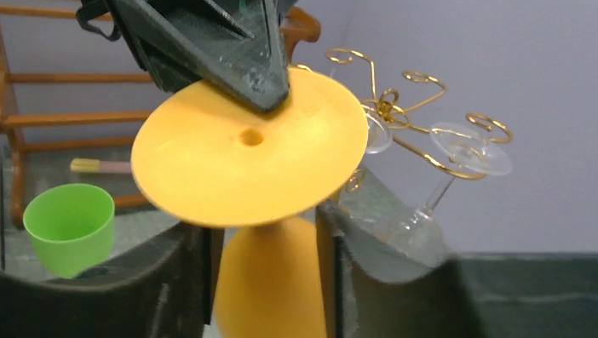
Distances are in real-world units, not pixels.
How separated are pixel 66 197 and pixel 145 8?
342 millimetres

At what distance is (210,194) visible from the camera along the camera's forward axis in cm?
10.4

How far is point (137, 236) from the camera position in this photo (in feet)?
1.864

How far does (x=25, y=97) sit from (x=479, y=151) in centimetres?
65.3

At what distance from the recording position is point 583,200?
55.1cm

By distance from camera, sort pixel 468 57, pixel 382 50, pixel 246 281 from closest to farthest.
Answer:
pixel 246 281, pixel 468 57, pixel 382 50

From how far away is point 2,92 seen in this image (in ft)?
1.585

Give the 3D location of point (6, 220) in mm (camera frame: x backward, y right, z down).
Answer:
(-529, -435, 76)

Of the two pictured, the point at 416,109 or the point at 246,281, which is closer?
the point at 246,281

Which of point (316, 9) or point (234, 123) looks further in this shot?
point (316, 9)

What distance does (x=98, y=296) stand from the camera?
0.146 feet

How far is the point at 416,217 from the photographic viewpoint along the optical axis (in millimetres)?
352

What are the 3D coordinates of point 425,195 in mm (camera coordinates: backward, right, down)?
(-775, 261, 54)

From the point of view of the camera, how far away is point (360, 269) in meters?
0.074

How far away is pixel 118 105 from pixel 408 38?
0.577 m

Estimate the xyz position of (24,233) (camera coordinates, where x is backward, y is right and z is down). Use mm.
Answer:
(-520, -400, 94)

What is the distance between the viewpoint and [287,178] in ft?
0.348

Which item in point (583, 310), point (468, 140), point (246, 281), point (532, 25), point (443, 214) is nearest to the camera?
point (583, 310)

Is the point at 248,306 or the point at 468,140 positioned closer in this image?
the point at 248,306

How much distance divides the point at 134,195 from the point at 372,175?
0.518m

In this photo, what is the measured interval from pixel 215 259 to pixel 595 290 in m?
0.101

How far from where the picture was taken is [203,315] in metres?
0.101

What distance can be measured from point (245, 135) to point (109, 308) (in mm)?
82
